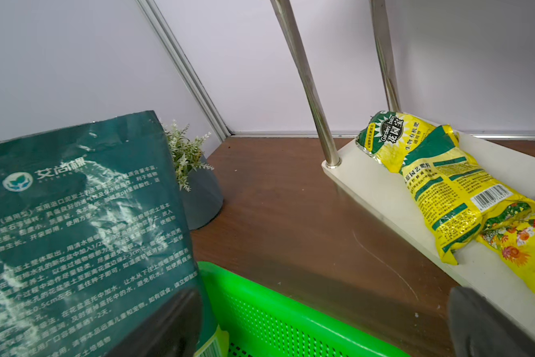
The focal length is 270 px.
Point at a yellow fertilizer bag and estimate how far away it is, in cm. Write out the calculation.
Position in the image: (466, 203)
Edge pixels: (423, 140), (486, 229)
Apparent size = √((486 - 423)² + (229 - 140)²) = 109 px
True size ≈ 12.8 cm
Depth = focal length · true size / apparent size = 270 · 12.8 / 109 = 31.7 cm
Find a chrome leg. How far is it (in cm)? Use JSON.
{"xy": [380, 20], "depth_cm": 45.0}
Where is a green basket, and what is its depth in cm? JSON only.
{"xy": [291, 348], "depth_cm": 30.8}
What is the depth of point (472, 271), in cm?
28.5
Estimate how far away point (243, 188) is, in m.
0.656
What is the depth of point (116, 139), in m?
0.293
